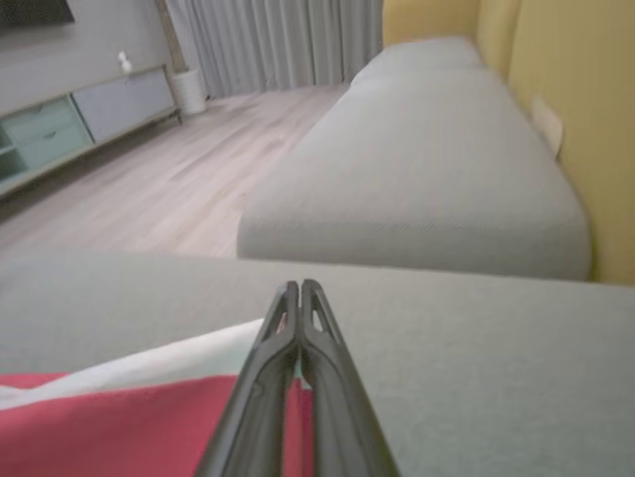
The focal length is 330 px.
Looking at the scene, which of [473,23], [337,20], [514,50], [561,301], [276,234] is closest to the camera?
[561,301]

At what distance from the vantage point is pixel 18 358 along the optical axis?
0.952 ft

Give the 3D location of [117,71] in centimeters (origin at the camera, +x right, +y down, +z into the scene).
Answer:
(-170.2, -142.5, 273.7)

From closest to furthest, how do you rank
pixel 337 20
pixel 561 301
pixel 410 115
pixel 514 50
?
pixel 561 301 → pixel 410 115 → pixel 514 50 → pixel 337 20

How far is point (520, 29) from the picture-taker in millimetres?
1130

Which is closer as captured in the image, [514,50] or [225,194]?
[514,50]

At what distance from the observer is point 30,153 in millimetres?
1796

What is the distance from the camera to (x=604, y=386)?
0.699ft

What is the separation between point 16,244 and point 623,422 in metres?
2.035

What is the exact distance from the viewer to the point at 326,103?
280.4 centimetres

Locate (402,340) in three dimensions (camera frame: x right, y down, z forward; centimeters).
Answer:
(6.8, 8.2, 26.1)

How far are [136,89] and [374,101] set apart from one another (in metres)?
2.272

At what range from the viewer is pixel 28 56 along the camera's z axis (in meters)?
2.069

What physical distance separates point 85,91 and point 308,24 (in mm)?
2213

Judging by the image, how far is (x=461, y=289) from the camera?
1.024 ft

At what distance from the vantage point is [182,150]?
228.6 centimetres

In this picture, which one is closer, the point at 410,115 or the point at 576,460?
the point at 576,460

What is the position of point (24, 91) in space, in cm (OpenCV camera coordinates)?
(-195.2, -98.7, 206.2)

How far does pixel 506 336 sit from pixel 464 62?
1486mm

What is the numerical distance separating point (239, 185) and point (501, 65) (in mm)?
1196

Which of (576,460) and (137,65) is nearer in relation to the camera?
(576,460)

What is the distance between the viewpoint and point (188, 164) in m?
2.006

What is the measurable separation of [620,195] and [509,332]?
0.337 metres
